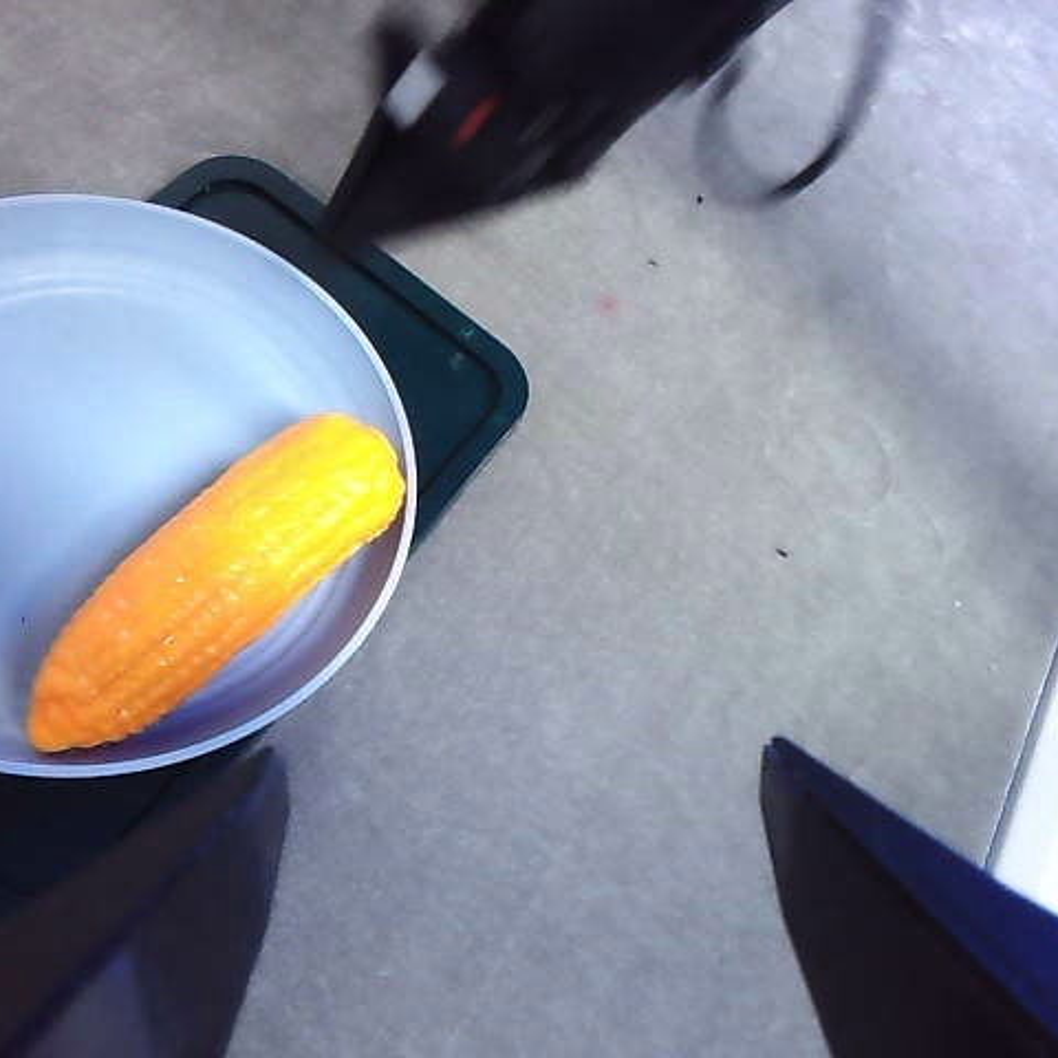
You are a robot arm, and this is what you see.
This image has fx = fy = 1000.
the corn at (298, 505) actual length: 13.1 cm
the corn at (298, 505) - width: 4.2 cm
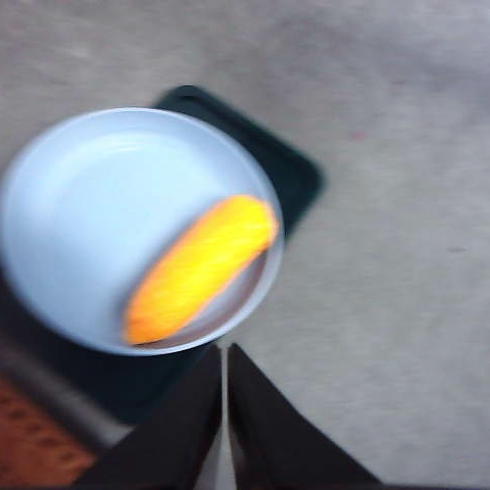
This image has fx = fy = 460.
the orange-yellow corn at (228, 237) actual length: 12.9 cm
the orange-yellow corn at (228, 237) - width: 4.4 cm
